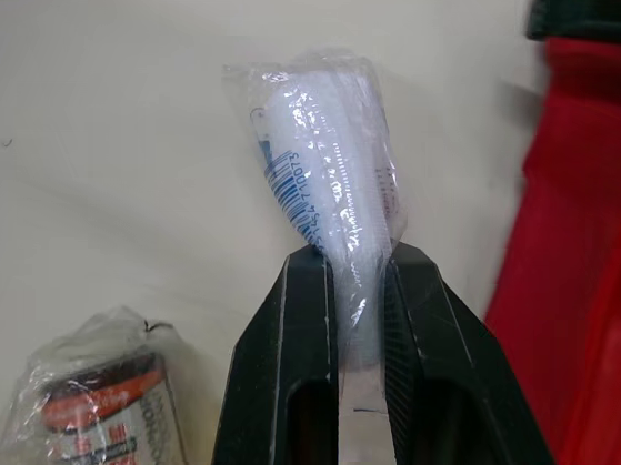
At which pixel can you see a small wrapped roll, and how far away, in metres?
[334,170], 0.092 metres

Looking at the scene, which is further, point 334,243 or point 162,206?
point 162,206

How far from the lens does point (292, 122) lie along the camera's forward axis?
9.6cm

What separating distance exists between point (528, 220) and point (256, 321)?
0.104 meters

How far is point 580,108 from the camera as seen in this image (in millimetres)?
145

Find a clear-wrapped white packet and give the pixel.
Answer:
(319, 152)

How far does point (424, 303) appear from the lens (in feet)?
0.232

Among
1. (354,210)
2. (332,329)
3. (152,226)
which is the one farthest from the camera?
(152,226)

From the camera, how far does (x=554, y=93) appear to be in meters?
0.148

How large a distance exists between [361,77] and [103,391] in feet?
0.309

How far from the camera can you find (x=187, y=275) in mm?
121

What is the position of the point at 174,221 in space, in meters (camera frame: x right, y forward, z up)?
(-0.039, 0.124, 0.003)

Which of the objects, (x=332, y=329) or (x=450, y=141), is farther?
(x=450, y=141)

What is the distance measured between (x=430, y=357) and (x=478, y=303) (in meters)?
0.079

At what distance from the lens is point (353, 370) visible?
0.083 m

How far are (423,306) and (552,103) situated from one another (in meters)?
0.116

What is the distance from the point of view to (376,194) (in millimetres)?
92

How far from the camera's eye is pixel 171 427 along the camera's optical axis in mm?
98

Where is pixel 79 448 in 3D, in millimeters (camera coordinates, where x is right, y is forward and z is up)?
(-52, 95, -49)
